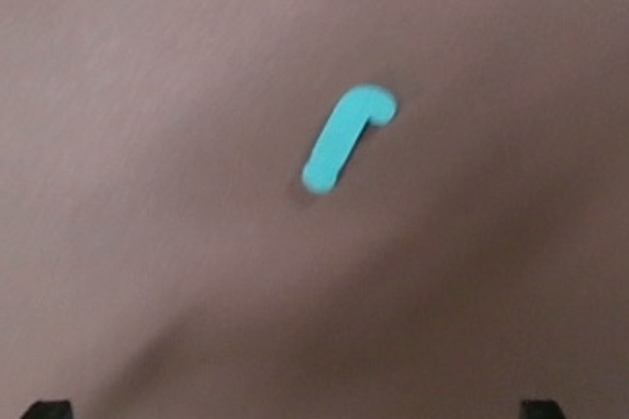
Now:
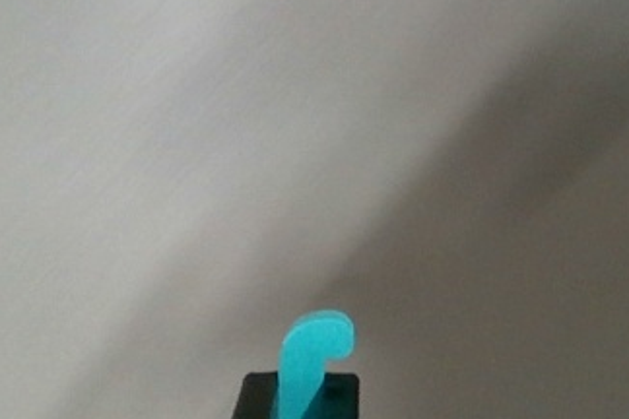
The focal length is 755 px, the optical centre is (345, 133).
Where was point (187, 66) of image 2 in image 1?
out of view
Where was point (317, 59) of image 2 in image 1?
[61, 43]
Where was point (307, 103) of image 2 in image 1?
[44, 83]
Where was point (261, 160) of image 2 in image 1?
out of view
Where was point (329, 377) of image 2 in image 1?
on the gripper
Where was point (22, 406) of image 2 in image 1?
out of view
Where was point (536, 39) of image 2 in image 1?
[269, 62]
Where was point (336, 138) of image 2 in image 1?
[66, 122]
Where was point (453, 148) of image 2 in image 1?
[177, 150]
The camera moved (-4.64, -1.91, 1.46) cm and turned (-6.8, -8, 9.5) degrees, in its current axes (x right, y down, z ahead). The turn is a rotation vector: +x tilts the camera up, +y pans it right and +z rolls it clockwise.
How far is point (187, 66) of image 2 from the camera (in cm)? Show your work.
Match in image 1: out of view, so can't triangulate
Estimated depth ≈ 19.6 cm
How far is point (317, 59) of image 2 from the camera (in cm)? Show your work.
Match in image 1: (61, 43)
Lens distortion: small
Corrected for the turn = (61, 43) rotated by (6.8, 8, -9.5) degrees = (154, -5)
Disparity in x = 154 − 317 = -163 px
Pixels from centre = 154 − 345 = -191 px
Depth = (focal length × move right − pixels from centre × move ahead) / disparity = (755 × (-4.64) − (-191) × 1.46) / (-163) = (-3503.2 − (-278.86)) / (-163) = -3224.34 / (-163) = 19.8 cm
